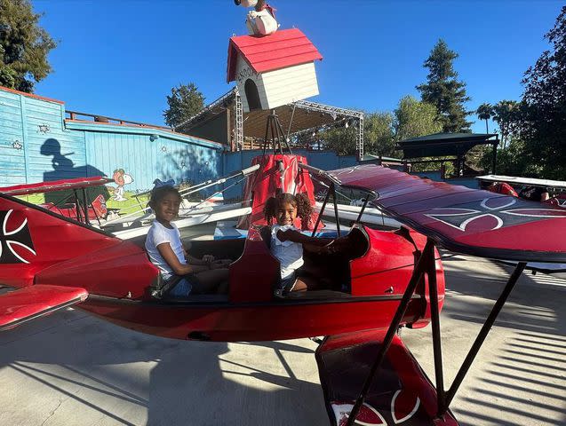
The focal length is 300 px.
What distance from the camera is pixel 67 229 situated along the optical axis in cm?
279

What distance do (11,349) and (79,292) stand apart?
1.97 meters

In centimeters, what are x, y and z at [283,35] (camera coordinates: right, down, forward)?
(0, -476, 802)

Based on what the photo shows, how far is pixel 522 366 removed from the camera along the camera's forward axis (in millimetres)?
2764

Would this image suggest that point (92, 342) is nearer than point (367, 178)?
No

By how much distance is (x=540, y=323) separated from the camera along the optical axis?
358cm

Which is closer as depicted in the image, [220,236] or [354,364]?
[354,364]

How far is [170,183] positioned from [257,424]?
2.16m

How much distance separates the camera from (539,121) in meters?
14.0

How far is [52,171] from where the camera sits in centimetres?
902

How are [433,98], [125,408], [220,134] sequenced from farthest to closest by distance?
[433,98] → [220,134] → [125,408]

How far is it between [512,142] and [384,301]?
70.8ft

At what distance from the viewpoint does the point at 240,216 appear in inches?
329

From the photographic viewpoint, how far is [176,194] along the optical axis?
264cm

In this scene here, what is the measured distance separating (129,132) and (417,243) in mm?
11345

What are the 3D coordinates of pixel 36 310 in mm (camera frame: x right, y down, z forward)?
(-1460, 577, 1769)

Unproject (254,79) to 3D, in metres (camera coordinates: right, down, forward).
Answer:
(-0.74, -3.48, 7.75)

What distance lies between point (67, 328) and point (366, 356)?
138 inches

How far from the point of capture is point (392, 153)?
29.2 meters

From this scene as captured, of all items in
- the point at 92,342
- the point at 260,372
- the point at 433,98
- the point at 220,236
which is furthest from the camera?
the point at 433,98

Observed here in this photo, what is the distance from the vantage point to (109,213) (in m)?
9.59

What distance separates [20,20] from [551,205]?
22587 mm

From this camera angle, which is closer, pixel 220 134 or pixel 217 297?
pixel 217 297
